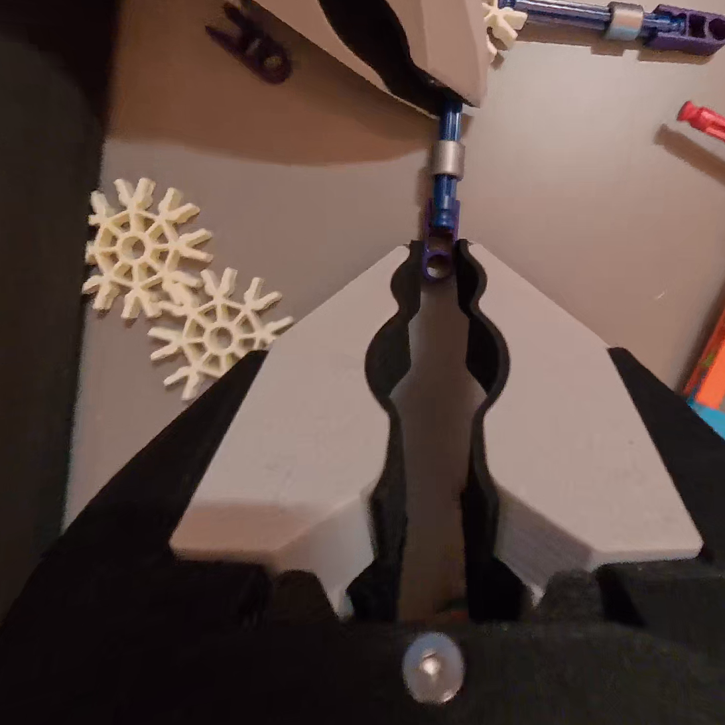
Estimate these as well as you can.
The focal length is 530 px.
> I'd like the distance from the camera to the surface at (280, 532).
0.070 metres
> So which is further, the surface at (411, 91) or the surface at (144, 270)?
the surface at (144, 270)
> Measure the straight-line distance from the surface at (318, 241) to the surface at (411, 91).
0.049 metres
> I need the actual distance from the surface at (144, 270) to the surface at (516, 123), not the on-screen one.
0.114 metres
> In this picture, how far from the camera is the surface at (710, 176)?
0.141 metres
> how far away is the surface at (516, 123) from the camera in this shot
0.145 metres
> Depth reading at the surface at (318, 241)?
0.154 metres
